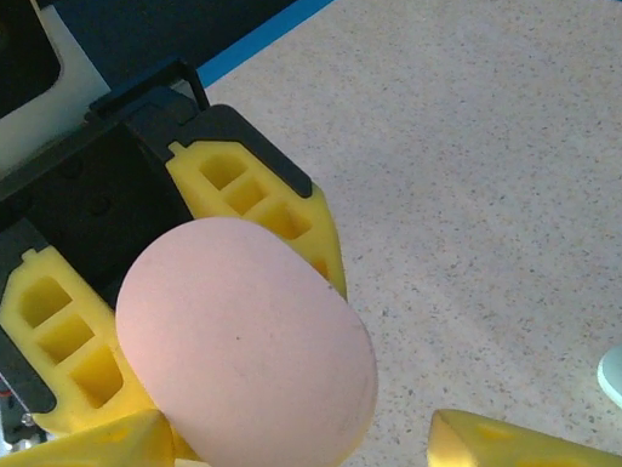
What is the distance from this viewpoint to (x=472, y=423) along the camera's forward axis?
8.0cm

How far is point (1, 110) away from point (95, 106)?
3.7cm

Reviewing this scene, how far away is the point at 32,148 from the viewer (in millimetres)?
134

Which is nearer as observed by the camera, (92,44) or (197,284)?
(197,284)

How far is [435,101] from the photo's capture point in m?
0.543

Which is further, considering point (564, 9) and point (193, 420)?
point (564, 9)

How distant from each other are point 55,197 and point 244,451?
8.9 centimetres

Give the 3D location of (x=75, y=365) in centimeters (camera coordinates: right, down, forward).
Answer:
(-5.1, 2.9, 9.9)

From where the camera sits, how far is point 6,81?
0.102m

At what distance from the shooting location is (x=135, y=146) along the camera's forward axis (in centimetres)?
13.7

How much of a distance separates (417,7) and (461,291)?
1.402 ft

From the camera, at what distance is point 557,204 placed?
426mm

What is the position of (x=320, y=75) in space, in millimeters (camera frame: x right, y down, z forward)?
(12, -206, 633)

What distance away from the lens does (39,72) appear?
10.6cm

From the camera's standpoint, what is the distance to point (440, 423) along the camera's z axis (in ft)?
0.280

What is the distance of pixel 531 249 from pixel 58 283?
39.0 centimetres

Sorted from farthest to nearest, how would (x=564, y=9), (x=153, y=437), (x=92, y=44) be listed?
(x=92, y=44) > (x=564, y=9) > (x=153, y=437)

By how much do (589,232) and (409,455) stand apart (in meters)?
0.237

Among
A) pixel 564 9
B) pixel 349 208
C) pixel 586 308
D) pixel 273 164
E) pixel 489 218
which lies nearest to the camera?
pixel 273 164

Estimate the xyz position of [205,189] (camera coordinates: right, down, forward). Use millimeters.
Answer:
(-27, -11, 122)

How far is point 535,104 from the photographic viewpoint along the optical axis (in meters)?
0.497

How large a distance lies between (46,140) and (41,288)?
0.164ft

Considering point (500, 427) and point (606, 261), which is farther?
point (606, 261)
